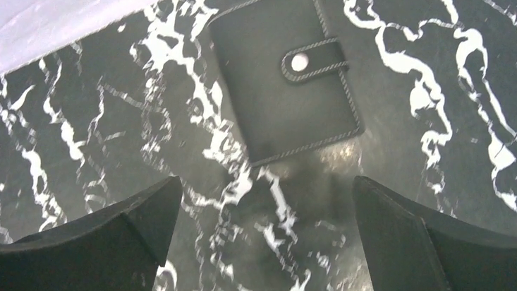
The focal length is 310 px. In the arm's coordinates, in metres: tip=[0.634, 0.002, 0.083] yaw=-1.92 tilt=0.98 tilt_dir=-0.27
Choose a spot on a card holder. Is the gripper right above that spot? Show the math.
Card holder: pixel (283, 63)
Spot straight below the gripper: (277, 180)
Gap right in the image ≈ 0.006 m
Gap up in the image ≈ 0.081 m
Image right, in the arm's axes = (cos(yaw), sin(yaw)) = (cos(-1.92), sin(-1.92)) = (-0.342, -0.940)
Image up, in the arm's axes = (-sin(yaw), cos(yaw)) = (0.940, -0.342)
Move = gap right × image right + gap up × image up = 0.006 × (-0.342, -0.940) + 0.081 × (0.940, -0.342) = (0.074, -0.033) m
Target = tip + move = (0.634, 0.002) + (0.074, -0.033) = (0.708, -0.031) m
Distance to move = √(0.074² + (-0.033)²) = 0.081 m
Lined up (within 0.02 m)? 0.081 ≥ 0.02, so no
